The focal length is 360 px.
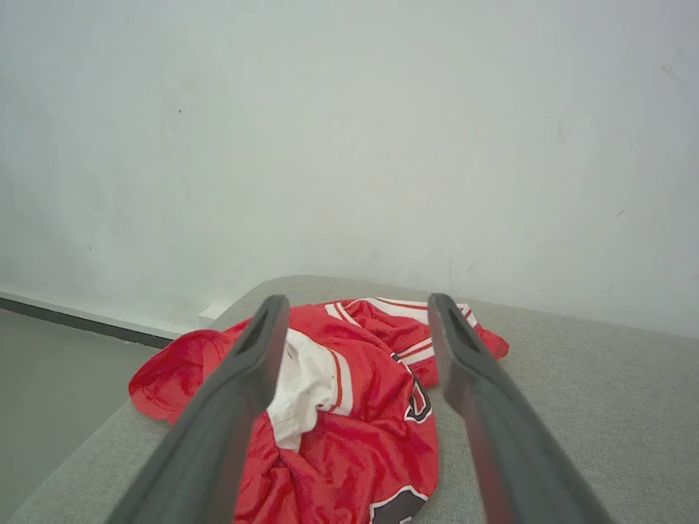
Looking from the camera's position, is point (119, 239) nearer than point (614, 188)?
No

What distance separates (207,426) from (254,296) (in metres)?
0.473

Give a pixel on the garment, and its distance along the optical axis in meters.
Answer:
(358,408), 0.266 meters

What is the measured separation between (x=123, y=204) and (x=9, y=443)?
524 millimetres

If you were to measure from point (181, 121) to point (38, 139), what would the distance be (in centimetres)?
38.3

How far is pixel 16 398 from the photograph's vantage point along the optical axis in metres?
0.831

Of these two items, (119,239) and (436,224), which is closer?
(436,224)

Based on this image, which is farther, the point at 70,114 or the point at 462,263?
the point at 70,114

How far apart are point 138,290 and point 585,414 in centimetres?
94.3

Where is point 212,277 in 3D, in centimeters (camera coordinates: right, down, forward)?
(-30.1, 3.6, 81.7)

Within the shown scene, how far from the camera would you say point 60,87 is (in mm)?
714

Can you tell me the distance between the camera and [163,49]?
62.3 centimetres

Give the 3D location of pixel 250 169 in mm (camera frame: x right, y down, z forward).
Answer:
(-182, -170, 674)

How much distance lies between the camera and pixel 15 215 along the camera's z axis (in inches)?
36.00

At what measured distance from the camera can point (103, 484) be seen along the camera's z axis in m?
0.264

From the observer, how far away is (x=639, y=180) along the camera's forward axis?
49.4 centimetres

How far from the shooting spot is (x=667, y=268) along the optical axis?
531 millimetres

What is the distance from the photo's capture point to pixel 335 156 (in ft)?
2.030
